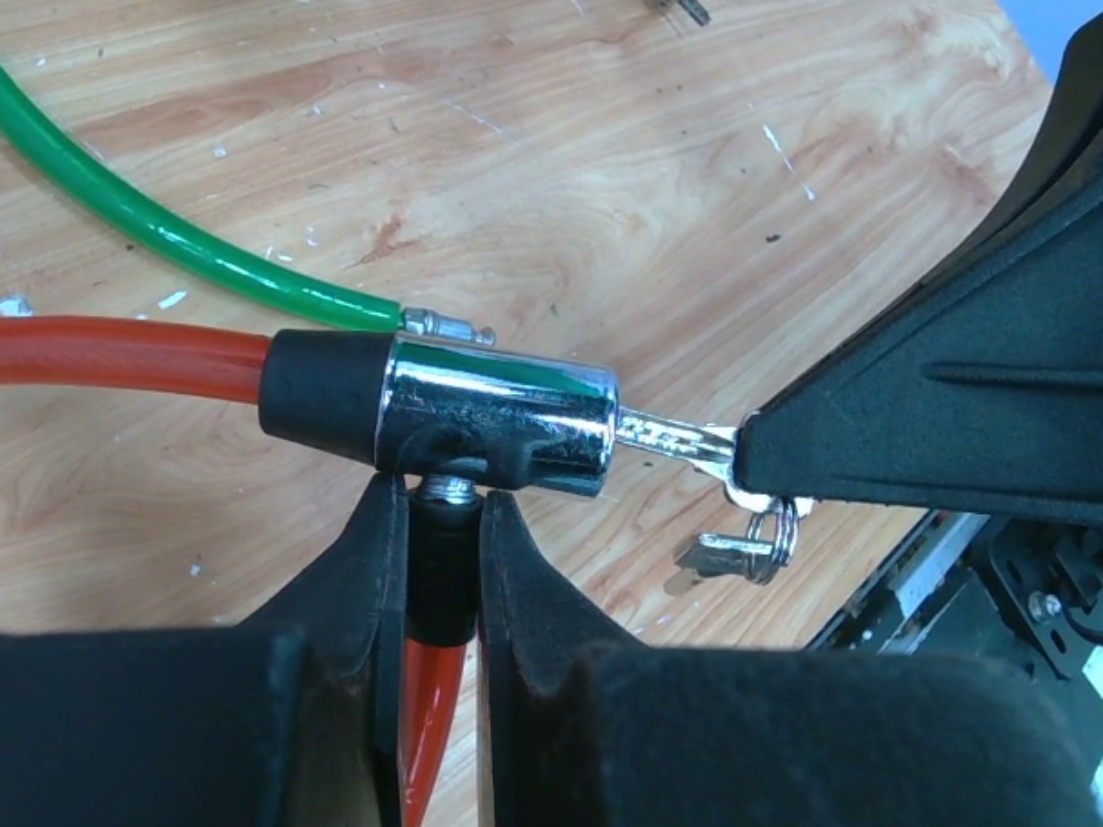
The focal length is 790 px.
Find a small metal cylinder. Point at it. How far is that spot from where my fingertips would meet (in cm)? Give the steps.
Where the fingertips would meet: pixel (448, 506), depth ≈ 14.9 cm
Small metal cylinder: pixel (493, 417), depth ≈ 12.8 cm
Ahead = object depth - fingertip depth = 12.8 - 14.9 = -2.1 cm
Right of the fingertips ≈ 0.7 cm
Down from the fingertips ≈ -1.7 cm
Distance = sqrt(ahead^2 + right^2 + down^2) = sqrt((-2.1)^2 + 0.7^2 + (-1.7)^2) = 2.8 cm
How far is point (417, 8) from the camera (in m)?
0.301
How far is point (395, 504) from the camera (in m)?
0.127
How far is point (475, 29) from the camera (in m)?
0.311
